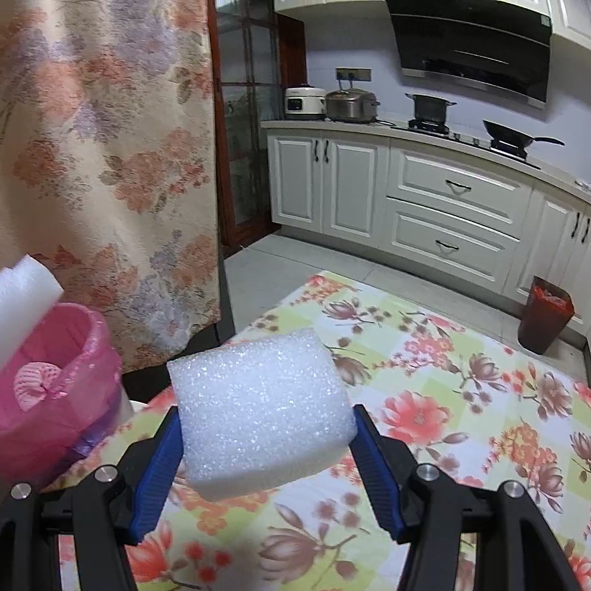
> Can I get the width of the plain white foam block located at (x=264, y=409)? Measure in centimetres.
6.2 centimetres.
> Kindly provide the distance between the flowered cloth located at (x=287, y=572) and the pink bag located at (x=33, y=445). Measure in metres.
0.268 metres.
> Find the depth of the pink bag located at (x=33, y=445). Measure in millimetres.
237 millimetres.
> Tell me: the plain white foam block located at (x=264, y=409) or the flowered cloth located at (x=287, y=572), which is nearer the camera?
The plain white foam block.
